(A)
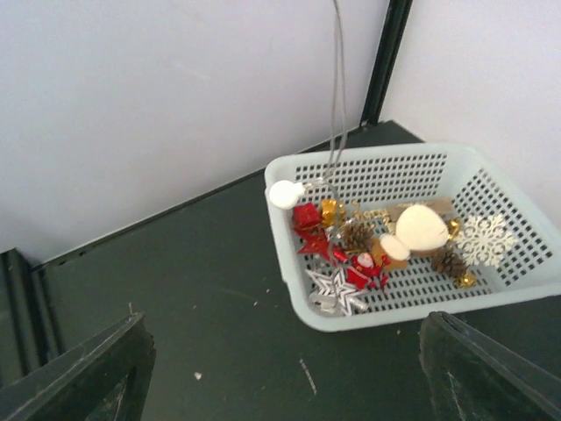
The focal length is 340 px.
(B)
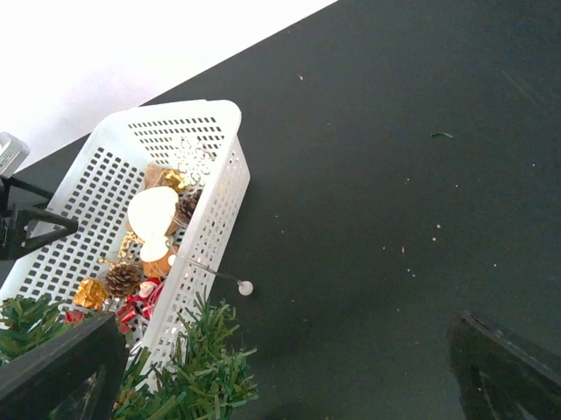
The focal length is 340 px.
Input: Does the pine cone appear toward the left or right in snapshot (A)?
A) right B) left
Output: A
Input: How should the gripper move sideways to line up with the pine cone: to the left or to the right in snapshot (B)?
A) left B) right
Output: A
